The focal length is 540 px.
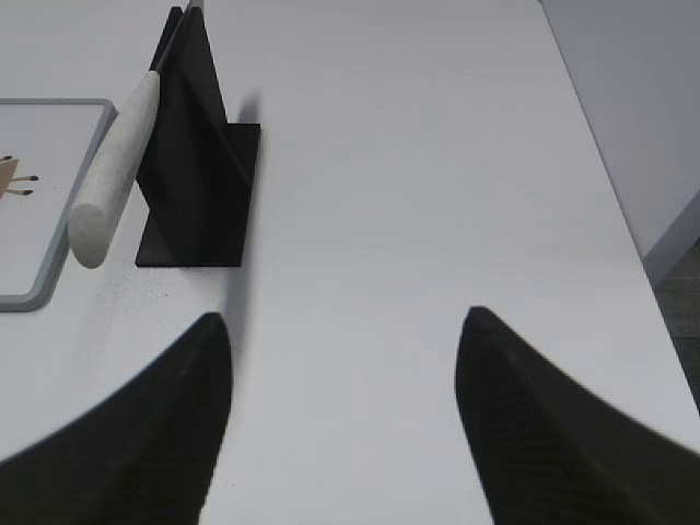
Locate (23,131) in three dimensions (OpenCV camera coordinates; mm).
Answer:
(-288, -97, 475)

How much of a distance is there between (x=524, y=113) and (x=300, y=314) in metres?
0.287

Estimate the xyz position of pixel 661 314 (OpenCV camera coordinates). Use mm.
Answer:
(216, 50, 379)

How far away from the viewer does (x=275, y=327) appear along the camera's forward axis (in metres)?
0.370

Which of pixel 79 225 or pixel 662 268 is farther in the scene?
pixel 662 268

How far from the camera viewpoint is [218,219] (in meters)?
0.418

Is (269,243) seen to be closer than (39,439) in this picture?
No

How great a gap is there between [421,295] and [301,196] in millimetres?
131

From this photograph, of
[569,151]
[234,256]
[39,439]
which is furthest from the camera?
[569,151]

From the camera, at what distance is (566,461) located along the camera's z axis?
6.9cm

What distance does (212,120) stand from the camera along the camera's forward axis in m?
0.394

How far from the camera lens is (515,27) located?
0.579 metres

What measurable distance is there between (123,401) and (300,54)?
517 mm

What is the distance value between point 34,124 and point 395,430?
1.339 ft

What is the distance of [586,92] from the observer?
0.500 metres

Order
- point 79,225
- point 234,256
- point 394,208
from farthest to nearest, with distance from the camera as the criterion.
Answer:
point 394,208
point 234,256
point 79,225

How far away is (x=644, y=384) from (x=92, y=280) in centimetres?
38.5

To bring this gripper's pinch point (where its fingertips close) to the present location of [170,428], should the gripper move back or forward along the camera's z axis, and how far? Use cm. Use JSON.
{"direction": "back", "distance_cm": 3.9}

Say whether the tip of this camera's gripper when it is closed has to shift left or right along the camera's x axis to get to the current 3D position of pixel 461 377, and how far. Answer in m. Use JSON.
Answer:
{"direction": "right", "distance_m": 0.025}

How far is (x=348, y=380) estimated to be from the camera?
13.72 inches

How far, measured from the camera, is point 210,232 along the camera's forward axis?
1.347 ft

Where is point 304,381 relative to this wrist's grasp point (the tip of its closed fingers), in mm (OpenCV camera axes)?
(-30, 64, 227)

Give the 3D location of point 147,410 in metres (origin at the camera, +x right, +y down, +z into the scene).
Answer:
(-0.030, 0.025, 0.080)

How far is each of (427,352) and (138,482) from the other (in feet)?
0.996

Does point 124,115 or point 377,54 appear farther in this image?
point 377,54

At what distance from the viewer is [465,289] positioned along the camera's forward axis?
1.275 feet

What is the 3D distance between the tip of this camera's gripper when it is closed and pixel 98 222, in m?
0.171
